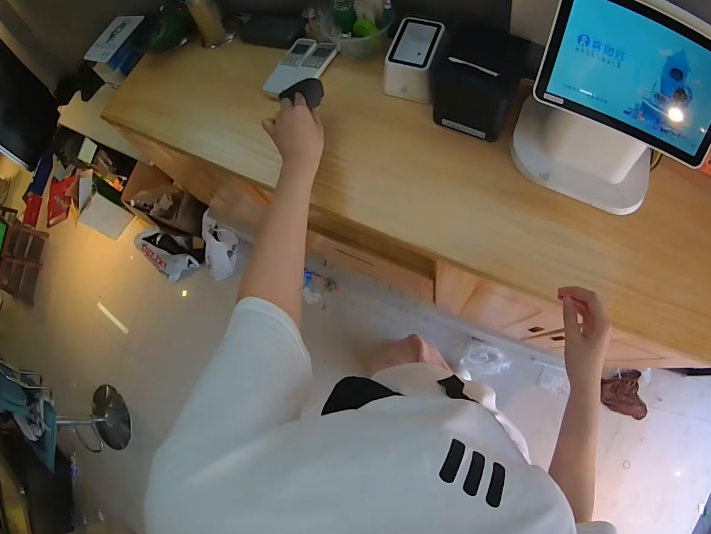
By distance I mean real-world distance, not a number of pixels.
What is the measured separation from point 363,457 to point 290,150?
0.40 meters

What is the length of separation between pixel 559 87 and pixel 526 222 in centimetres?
23.3

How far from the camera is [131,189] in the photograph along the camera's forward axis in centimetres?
162.8

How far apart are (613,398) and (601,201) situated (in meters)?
1.24

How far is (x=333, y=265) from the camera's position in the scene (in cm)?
131.8

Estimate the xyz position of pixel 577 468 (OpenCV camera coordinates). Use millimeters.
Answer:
(256, 259, 346)

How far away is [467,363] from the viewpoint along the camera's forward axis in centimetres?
139.1

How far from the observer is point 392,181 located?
596 mm

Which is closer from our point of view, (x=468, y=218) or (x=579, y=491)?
(x=579, y=491)

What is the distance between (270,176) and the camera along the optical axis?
631 mm

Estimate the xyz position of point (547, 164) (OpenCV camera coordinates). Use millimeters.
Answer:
(301, -161, 515)

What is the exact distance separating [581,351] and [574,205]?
0.869 ft

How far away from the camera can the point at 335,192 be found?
628 millimetres

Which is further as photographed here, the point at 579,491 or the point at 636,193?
the point at 636,193

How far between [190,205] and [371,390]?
4.644ft

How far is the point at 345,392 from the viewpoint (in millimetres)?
550

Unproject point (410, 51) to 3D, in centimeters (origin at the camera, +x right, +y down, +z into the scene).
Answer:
(8.7, -39.2, 59.1)

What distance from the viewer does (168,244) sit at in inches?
67.83

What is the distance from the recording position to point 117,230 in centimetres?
199.2

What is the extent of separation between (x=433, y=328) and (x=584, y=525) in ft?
3.69
